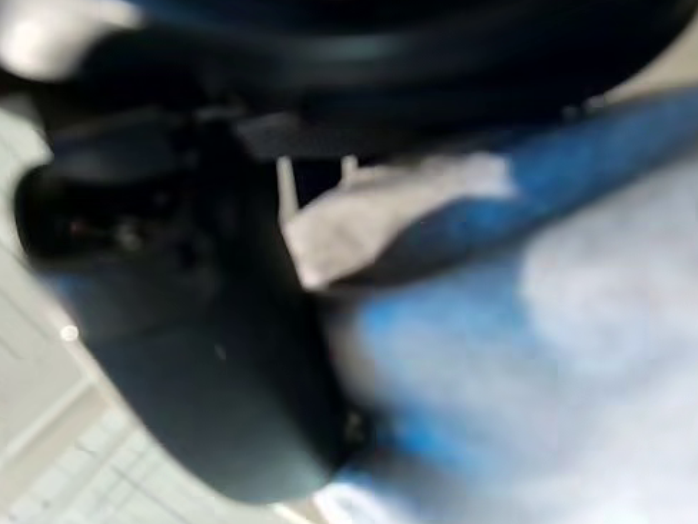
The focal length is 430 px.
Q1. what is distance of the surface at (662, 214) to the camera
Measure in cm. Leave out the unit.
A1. 7.2

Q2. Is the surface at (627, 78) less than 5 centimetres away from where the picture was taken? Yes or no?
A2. No

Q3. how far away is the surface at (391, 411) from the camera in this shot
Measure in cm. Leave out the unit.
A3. 8.3

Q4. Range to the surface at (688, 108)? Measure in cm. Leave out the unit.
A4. 7.5

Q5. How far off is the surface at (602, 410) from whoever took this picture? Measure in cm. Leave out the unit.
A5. 7.4

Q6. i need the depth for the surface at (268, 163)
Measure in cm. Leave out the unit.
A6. 7.2

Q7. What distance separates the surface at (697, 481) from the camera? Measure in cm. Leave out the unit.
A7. 7.2

